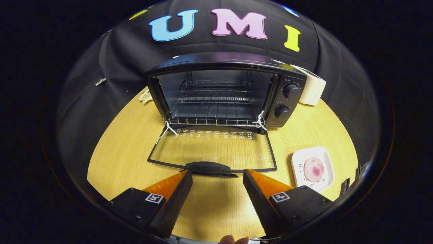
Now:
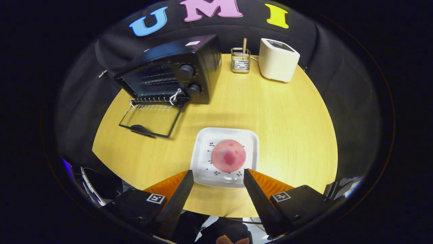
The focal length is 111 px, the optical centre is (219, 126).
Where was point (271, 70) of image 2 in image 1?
[307, 96]
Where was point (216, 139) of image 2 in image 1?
[302, 159]
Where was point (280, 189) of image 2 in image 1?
on the gripper
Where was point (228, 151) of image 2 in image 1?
[313, 166]
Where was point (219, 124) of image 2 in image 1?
[297, 147]
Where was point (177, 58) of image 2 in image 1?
[290, 76]
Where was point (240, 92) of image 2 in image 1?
[294, 116]
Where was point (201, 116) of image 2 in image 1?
[278, 141]
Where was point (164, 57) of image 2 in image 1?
[276, 68]
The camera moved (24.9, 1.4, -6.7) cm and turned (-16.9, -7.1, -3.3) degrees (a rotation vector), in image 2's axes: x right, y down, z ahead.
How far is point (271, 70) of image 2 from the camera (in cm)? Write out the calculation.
Same point in image 1: (307, 96)
Lens distortion: too large to triangulate
Estimated depth ≈ 32.3 cm
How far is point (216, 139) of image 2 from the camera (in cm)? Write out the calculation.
Same point in image 1: (302, 159)
Lens distortion: too large to triangulate
Estimated depth ≈ 27.7 cm
